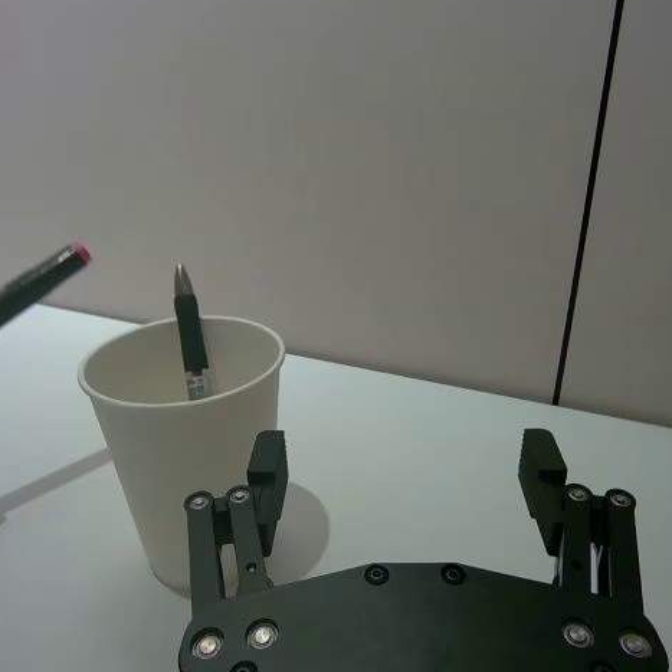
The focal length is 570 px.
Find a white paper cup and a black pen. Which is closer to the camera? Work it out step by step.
White paper cup: at (174, 448), depth ≈ 22.4 cm
Black pen: at (184, 301), depth ≈ 28.2 cm
Compare the depths: 22.4 < 28.2
Closer to the camera: white paper cup
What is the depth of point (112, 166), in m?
0.502
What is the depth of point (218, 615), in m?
0.107
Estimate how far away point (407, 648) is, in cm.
10.2
